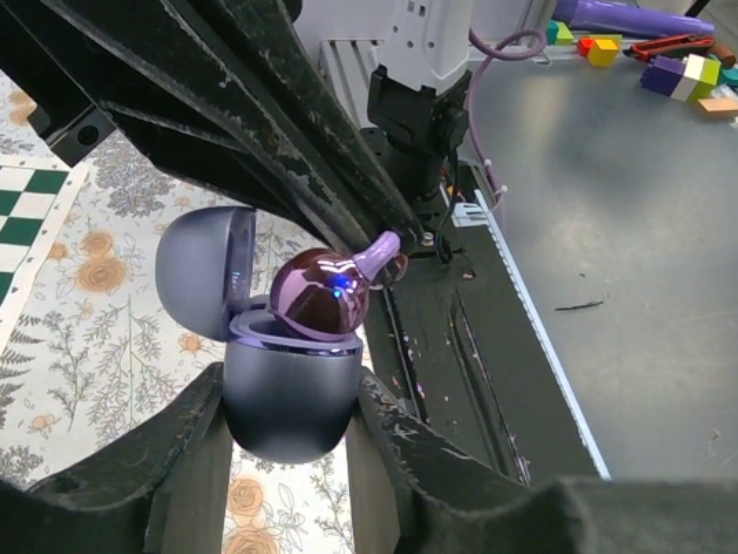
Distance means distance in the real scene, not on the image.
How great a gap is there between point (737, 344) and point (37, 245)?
2.161 feet

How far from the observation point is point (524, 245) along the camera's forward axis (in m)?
0.621

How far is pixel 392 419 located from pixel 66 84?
119 millimetres

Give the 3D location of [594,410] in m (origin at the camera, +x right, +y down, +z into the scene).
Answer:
(0.182, 0.110, 0.503)

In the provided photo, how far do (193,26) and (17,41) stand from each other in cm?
6.1

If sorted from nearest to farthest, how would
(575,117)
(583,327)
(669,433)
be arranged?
(669,433), (583,327), (575,117)

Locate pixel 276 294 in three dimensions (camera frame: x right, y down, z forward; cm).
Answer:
(-1.8, 0.3, 11.0)

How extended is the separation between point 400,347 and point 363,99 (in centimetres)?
37.2

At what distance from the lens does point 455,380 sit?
505 mm

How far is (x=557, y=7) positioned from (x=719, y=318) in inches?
21.43

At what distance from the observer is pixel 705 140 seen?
30.97 inches

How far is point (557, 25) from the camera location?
0.906m

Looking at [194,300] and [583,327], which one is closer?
[194,300]

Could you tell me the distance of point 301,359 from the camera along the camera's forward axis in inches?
4.16

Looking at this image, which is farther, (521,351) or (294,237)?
(294,237)

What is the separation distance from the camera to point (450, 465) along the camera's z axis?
84mm

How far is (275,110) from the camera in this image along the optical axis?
10.9 centimetres

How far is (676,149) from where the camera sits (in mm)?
767

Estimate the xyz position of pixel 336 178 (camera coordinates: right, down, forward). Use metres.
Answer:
(-0.007, -0.019, 0.115)

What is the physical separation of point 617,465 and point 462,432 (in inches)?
4.73

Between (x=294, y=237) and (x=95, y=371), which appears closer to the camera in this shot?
(x=95, y=371)

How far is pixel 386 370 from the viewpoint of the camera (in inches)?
19.97

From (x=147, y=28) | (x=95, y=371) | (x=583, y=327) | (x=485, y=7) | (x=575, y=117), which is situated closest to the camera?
(x=147, y=28)
